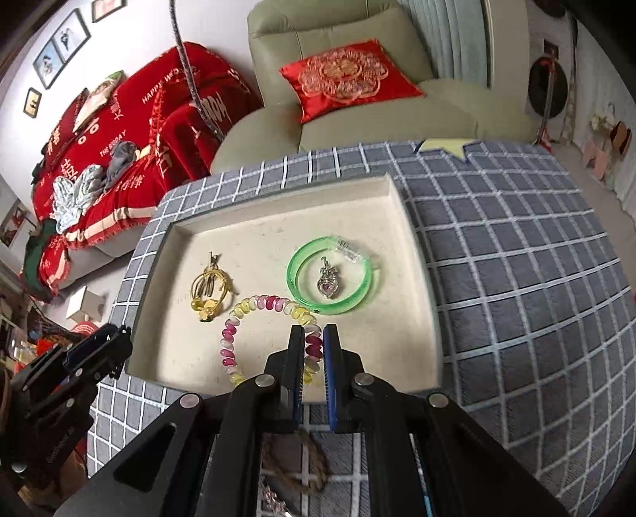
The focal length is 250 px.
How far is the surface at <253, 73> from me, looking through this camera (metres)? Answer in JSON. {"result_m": 1.066}
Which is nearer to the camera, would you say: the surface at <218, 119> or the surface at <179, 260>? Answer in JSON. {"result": "surface at <179, 260>"}
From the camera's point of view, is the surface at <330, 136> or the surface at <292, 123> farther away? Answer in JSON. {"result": "surface at <292, 123>"}
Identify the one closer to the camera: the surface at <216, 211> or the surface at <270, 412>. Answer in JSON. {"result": "surface at <270, 412>"}
